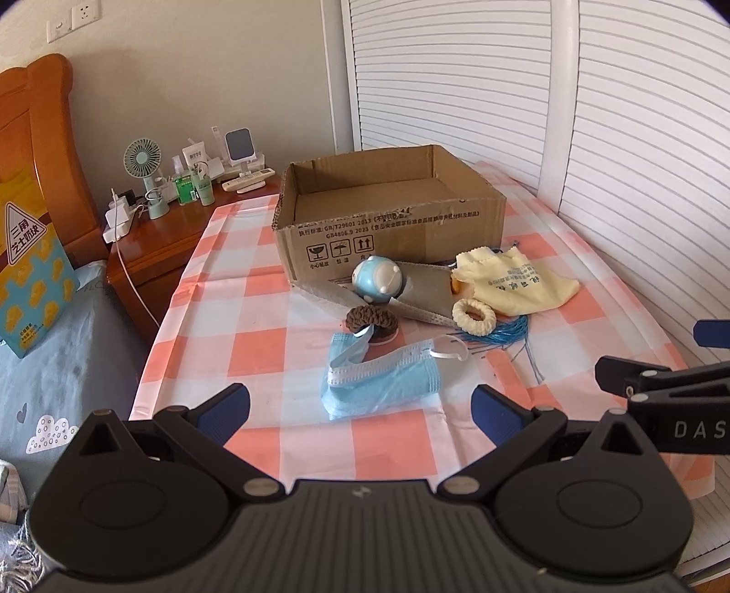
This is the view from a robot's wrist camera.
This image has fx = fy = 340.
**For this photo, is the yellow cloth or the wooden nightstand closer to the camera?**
The yellow cloth is the nearer one.

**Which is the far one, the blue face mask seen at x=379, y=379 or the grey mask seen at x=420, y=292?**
The grey mask.

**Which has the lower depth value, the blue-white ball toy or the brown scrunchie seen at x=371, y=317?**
It looks like the brown scrunchie is nearer.

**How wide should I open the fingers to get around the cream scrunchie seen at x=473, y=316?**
About 0.043 m, judging by the image.

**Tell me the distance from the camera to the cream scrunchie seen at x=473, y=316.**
About 0.312 m from the camera.

